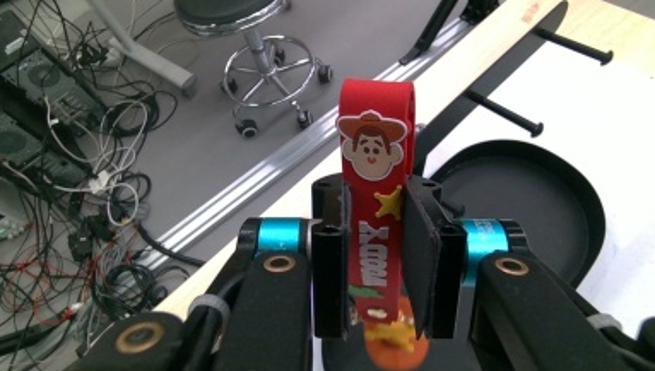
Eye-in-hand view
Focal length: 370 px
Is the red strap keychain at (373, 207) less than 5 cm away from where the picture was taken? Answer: no
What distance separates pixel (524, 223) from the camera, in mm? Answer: 355 mm.
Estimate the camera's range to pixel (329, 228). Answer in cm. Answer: 8.1 cm.
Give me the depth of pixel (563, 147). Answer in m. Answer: Somewhere near 0.388 m.
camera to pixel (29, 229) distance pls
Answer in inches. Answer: Around 48.8 in.
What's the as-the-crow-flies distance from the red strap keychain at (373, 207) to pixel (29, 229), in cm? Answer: I'd say 151.4 cm.
